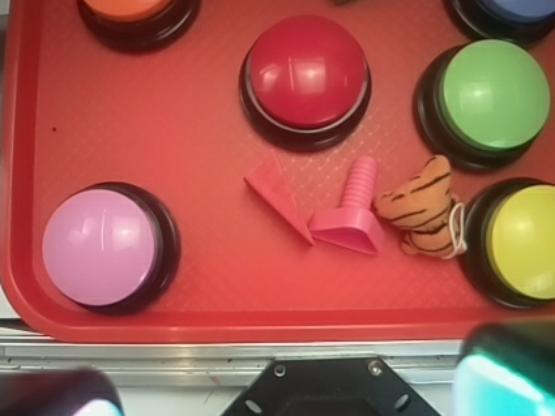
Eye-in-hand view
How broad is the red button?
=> 3.0 inches.
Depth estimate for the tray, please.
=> 11.2 inches.
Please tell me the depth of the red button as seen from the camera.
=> 10.1 inches.
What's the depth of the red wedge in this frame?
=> 10.2 inches.
